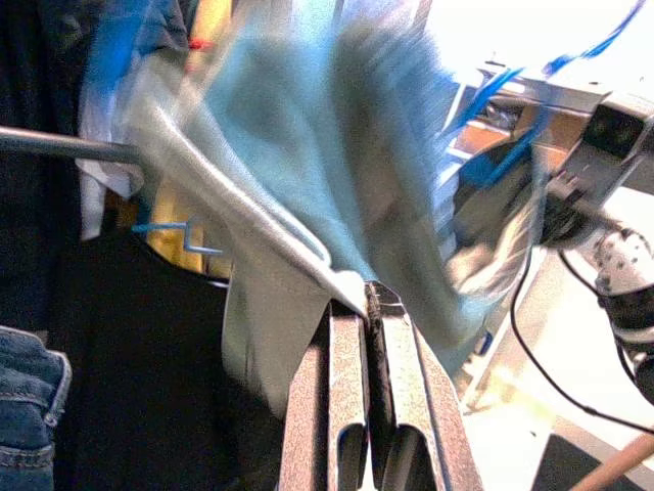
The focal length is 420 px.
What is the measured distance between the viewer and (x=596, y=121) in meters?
0.30

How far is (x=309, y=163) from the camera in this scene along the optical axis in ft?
0.38

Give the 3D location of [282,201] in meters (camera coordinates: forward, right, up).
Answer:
(0.108, -0.013, 0.011)

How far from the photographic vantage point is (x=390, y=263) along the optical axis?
15.0 cm

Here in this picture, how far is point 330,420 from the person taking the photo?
6.4 centimetres

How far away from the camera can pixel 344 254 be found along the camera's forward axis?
0.12 metres

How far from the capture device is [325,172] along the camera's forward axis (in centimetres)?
12.5

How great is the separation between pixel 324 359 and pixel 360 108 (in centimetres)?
7.9

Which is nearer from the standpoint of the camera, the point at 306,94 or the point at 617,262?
the point at 306,94

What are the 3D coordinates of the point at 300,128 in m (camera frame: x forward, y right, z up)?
(0.113, -0.008, 0.032)

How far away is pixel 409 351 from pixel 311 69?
7.9cm

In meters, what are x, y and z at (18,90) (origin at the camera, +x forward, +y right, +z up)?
(0.443, -0.334, 0.165)

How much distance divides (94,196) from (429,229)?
50.0 centimetres

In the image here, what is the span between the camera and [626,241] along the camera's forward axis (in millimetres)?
346

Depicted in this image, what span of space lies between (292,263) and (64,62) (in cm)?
48.2

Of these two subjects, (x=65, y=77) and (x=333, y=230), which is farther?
(x=65, y=77)

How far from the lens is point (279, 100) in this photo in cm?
11.5

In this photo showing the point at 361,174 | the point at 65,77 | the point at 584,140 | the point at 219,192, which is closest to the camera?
the point at 219,192

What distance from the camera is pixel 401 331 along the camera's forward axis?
0.264 ft

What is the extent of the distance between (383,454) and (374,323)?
0.02m

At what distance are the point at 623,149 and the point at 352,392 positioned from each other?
0.32 m

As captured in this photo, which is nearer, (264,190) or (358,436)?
(358,436)

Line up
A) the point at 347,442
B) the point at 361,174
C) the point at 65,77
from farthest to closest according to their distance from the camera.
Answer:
the point at 65,77 > the point at 361,174 > the point at 347,442
